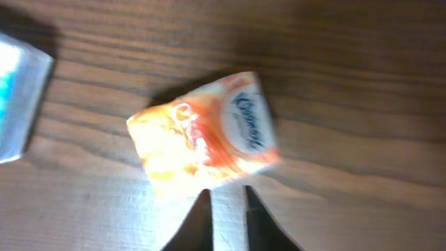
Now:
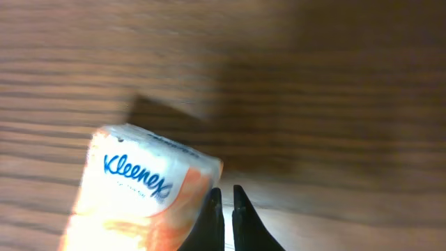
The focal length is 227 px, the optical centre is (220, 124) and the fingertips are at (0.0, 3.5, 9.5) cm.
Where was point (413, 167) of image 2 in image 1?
[388, 93]
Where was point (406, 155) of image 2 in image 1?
[381, 83]
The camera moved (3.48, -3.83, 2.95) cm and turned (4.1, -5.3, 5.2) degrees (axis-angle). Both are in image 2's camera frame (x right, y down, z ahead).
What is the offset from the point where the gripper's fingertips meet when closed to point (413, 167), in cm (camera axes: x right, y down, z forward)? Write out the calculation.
In image 1: (388, 93)
Lens distortion: small
With the camera's turn undone = (388, 93) rotated by (-4.1, 5.3, -5.2) degrees = (418, 91)
Disparity in y = 91 - 167 = -76 px
Pixels from centre = 91 - 124 = -33 px
Depth = (focal length * move down - pixels from centre * move ahead) / disparity = (227 * (-3.83) - (-33) * 2.95) / (-76) = (-869.41 - (-97.35)) / (-76) = -772.06 / (-76) = 10.2 cm
Right of the camera = (x - centre x) * depth / focal length = (413 - 220) * 10.2 / 227 = 8.7 cm
Down from the camera = (y - centre y) * depth / focal length = (167 - 124) * 10.2 / 227 = 1.9 cm
From the fingertips = (right, down, depth) - fingertips = (8.7, 1.9, 10.2) - (0.0, 3.5, 9.5) = (8.7, -1.6, 0.7) cm
Between the fingers? no
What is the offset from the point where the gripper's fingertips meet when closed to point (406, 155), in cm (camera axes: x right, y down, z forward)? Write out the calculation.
In image 1: (381, 83)
Lens distortion: small
With the camera's turn undone = (381, 83) rotated by (-4.1, 5.3, -5.2) degrees = (408, 81)
Disparity in y = 81 - 155 = -74 px
Pixels from centre = 81 - 124 = -43 px
Depth = (focal length * move down - pixels from centre * move ahead) / disparity = (227 * (-3.83) - (-43) * 2.95) / (-74) = (-869.41 - (-126.85)) / (-74) = -742.56 / (-74) = 10.0 cm
Right of the camera = (x - centre x) * depth / focal length = (406 - 220) * 10.0 / 227 = 8.2 cm
Down from the camera = (y - centre y) * depth / focal length = (155 - 124) * 10.0 / 227 = 1.4 cm
From the fingertips = (right, down, depth) - fingertips = (8.2, 1.4, 10.0) - (0.0, 3.5, 9.5) = (8.2, -2.1, 0.5) cm
Between the fingers? no
